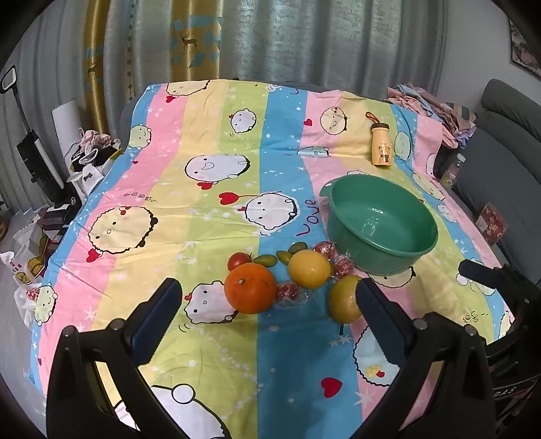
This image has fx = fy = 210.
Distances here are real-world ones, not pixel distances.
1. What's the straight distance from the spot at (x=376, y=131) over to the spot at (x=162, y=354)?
About 29.3 inches.
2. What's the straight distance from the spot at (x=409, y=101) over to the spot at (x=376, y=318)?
About 36.1 inches.
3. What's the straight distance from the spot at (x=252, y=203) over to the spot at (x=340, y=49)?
About 39.9 inches.
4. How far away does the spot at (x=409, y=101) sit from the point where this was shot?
It's 24.0 inches away.
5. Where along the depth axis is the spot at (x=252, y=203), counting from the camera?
16.1 inches from the camera.
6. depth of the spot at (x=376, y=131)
Roughly 21.9 inches.
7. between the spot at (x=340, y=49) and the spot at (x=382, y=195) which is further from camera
The spot at (x=340, y=49) is farther.
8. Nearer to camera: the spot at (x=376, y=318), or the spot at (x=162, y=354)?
Looks like the spot at (x=376, y=318).
